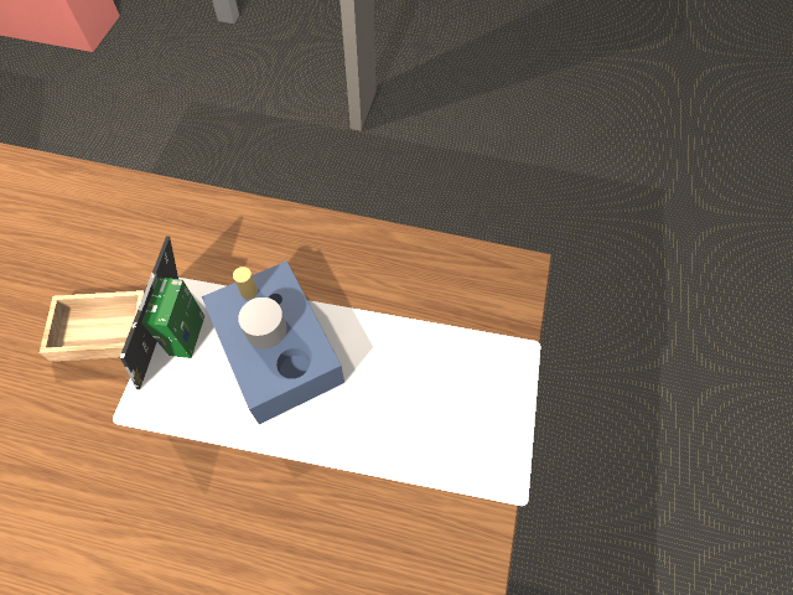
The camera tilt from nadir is 29 degrees.
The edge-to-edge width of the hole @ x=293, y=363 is 4.2 cm.
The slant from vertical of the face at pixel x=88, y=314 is 90 degrees.
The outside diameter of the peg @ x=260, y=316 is 5.3 cm.
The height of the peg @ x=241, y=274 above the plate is 4.4 cm.
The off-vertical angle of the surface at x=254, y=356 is 90 degrees.
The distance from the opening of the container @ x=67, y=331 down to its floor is 2.3 cm.
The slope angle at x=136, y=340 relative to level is 79 degrees.
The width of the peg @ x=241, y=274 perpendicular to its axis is 2.3 cm.
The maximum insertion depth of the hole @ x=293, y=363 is 2.4 cm.
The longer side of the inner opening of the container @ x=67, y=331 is 11.1 cm.
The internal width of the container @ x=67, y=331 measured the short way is 7.2 cm.
